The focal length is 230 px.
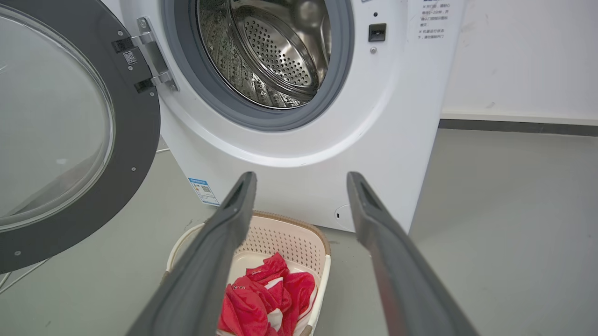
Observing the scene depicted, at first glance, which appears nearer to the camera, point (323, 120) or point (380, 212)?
point (380, 212)

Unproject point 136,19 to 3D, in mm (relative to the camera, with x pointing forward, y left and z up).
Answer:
(419, 300, 277)

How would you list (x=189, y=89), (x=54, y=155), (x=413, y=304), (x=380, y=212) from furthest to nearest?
(x=189, y=89), (x=54, y=155), (x=380, y=212), (x=413, y=304)

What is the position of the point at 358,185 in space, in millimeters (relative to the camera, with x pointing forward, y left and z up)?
(100, -27, -8)

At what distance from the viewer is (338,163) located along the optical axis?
459mm

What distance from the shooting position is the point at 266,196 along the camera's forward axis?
0.610 meters

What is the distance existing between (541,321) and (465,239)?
20.3cm

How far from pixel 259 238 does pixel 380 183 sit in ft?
1.059

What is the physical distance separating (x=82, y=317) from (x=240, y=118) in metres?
0.648

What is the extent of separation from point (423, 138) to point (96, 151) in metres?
0.565

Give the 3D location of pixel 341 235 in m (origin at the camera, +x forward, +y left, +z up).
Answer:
(0.634, -0.122, -0.189)

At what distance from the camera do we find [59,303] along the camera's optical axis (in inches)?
23.27

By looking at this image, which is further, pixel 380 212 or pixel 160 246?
pixel 160 246

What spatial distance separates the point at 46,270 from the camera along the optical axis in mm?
683

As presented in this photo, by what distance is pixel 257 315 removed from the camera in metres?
0.371

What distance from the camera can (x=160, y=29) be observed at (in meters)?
0.421

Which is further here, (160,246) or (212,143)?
(160,246)

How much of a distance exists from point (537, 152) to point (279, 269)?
0.932m

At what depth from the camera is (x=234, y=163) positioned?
0.561 m

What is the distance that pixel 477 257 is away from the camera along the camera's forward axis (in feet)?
1.752

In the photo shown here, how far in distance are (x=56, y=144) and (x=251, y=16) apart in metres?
0.608

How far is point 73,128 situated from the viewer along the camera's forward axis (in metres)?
0.375

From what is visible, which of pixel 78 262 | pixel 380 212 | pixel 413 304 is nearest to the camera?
pixel 413 304
